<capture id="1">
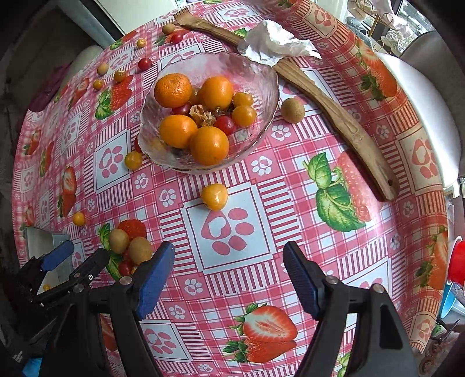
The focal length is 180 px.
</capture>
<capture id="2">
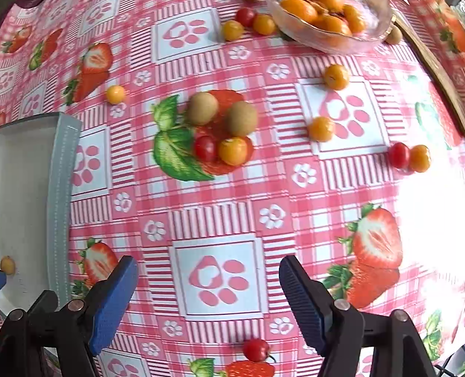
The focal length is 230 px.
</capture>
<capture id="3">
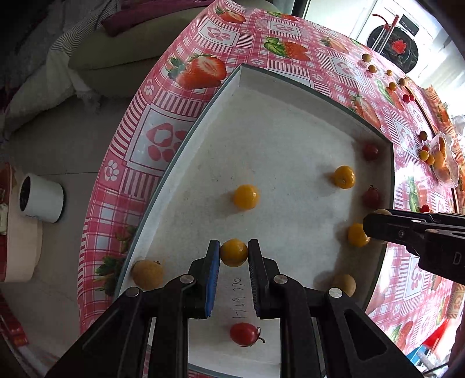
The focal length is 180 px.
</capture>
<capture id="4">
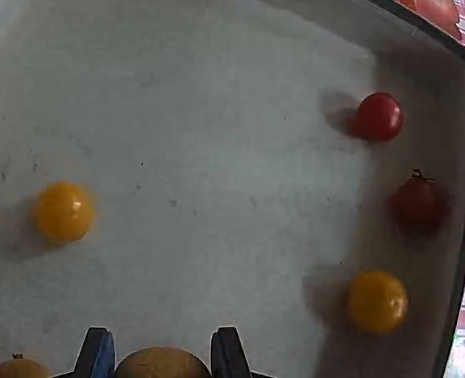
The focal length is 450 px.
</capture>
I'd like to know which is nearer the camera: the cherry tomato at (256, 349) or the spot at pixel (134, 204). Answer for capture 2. cherry tomato at (256, 349)
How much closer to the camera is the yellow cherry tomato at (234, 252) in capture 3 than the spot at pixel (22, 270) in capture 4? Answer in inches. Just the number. 1.2
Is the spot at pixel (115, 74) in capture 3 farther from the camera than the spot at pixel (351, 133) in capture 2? yes
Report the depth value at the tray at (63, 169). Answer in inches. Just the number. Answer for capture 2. 7.0
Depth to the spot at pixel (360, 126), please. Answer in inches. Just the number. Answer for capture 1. 5.6
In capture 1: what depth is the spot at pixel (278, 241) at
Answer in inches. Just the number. 6.1
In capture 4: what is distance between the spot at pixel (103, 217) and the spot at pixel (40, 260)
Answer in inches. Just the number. 1.1
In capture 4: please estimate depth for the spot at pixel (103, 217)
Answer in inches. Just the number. 6.3
